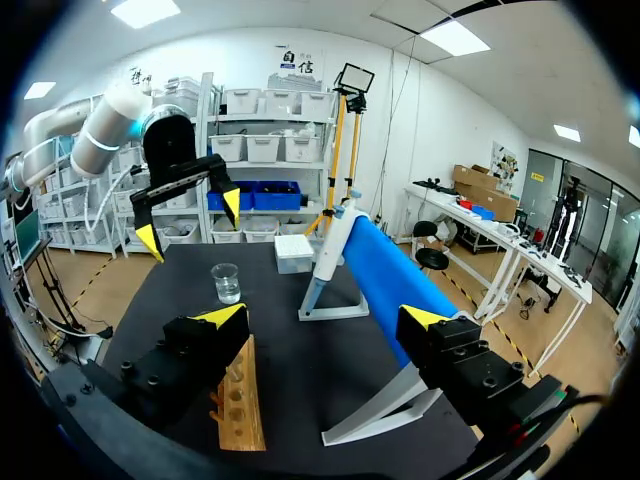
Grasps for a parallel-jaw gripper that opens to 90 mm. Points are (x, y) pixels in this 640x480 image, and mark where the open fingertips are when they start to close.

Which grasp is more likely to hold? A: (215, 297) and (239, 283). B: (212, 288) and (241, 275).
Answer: B

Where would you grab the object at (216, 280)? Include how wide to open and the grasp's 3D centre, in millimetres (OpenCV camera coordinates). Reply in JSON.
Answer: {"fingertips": [[209, 283], [243, 277]], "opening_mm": 86, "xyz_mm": [-234, 114, 458]}

